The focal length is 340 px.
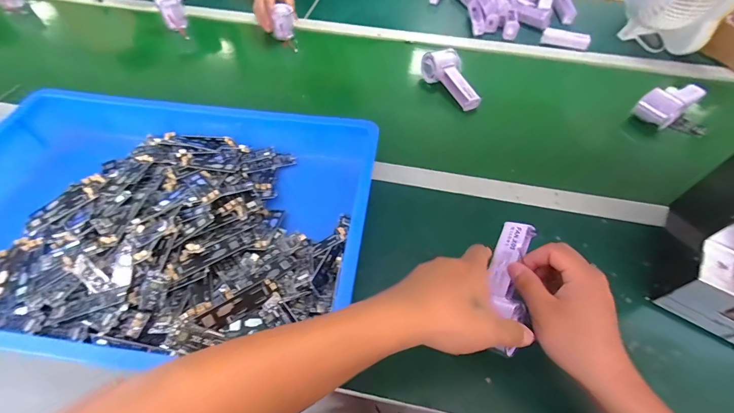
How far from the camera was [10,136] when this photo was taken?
0.511 metres

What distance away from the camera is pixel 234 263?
15.79 inches

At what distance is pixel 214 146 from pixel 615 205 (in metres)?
0.643

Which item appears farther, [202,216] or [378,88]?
[378,88]

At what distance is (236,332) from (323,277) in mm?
108

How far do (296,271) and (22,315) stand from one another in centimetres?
32.1

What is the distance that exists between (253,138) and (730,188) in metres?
0.661

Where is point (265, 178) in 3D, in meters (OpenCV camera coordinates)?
(-0.155, -0.042, 0.519)

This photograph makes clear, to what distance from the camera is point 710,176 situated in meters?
0.434

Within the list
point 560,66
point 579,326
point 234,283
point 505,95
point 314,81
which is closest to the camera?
point 579,326

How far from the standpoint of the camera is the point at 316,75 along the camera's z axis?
1.156 meters

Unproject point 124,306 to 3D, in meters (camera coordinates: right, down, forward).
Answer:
(-0.264, 0.109, 0.368)

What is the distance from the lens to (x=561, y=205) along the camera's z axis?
0.523 m

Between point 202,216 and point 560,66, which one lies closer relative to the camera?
point 202,216

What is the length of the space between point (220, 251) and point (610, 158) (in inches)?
42.27

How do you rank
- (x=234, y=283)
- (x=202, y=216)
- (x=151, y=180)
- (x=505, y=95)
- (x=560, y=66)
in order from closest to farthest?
1. (x=234, y=283)
2. (x=202, y=216)
3. (x=151, y=180)
4. (x=560, y=66)
5. (x=505, y=95)

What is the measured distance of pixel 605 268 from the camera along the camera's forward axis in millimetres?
462

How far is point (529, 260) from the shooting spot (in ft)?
1.194

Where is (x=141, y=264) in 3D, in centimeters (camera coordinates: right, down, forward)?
(-26.5, 6.8, 39.6)

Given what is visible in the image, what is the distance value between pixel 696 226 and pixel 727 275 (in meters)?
0.164

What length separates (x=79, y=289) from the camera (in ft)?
1.311

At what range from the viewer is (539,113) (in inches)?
39.57

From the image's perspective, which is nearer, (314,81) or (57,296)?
(57,296)
